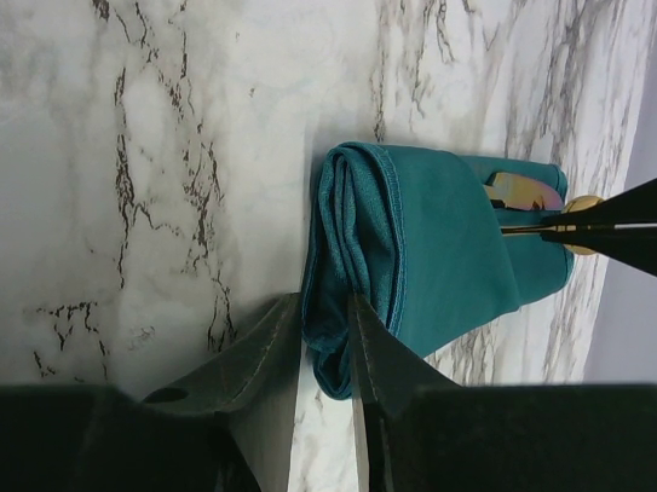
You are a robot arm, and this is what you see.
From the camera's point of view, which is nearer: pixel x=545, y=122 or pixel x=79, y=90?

pixel x=79, y=90

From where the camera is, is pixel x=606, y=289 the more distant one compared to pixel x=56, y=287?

yes

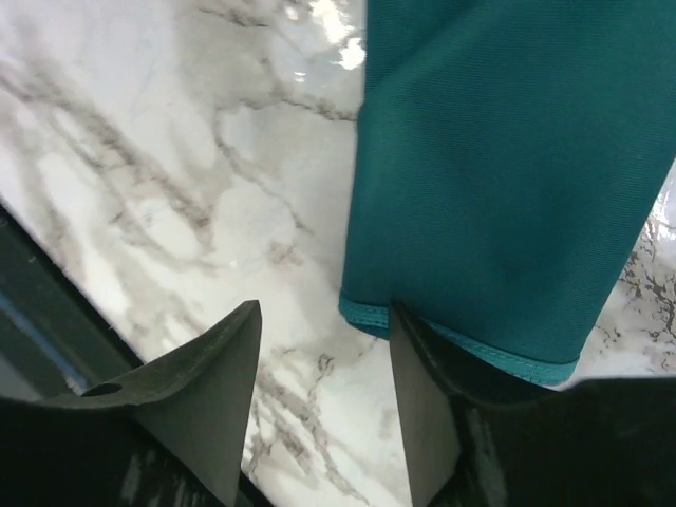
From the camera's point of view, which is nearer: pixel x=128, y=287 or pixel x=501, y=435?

pixel x=501, y=435

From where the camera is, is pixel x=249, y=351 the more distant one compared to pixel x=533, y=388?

yes

